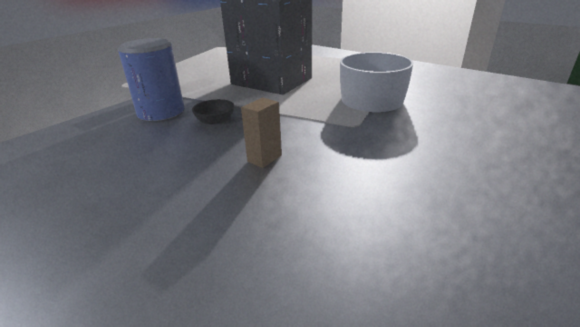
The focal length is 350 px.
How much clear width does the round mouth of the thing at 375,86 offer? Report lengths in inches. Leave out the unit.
4.2
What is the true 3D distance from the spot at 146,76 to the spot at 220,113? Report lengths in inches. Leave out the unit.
4.5
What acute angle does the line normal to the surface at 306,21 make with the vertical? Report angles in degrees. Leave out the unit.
90
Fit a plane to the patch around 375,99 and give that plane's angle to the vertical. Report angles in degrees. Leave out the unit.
7
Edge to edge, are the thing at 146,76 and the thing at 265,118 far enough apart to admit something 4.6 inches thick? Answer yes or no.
Yes.
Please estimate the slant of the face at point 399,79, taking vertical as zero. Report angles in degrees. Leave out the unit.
2
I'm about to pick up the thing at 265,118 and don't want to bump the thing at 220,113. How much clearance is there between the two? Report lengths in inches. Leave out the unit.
4.1
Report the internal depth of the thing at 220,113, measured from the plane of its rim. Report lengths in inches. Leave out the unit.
0.6
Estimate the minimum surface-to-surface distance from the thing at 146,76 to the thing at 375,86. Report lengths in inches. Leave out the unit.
9.9
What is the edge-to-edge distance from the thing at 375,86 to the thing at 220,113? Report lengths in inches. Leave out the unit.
6.8
